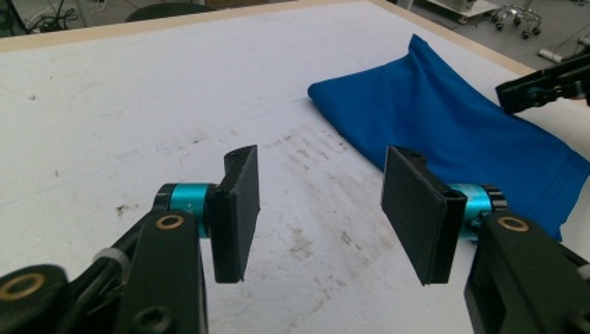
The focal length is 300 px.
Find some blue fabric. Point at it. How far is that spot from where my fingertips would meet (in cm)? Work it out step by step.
Where the fingertips would meet: pixel (322, 172), depth ≈ 11.2 cm
Blue fabric: pixel (407, 105), depth ≈ 29.8 cm
Ahead = object depth − fingertip depth = 29.8 − 11.2 = 18.6 cm
Right of the fingertips ≈ 10.1 cm
Down from the fingertips ≈ -6.3 cm
Distance = √(ahead² + right² + down²) = √(18.6² + 10.1² + (-6.3)²) = 22.1 cm
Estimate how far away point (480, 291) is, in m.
0.073
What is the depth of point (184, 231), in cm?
6.8
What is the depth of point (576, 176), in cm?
26.3
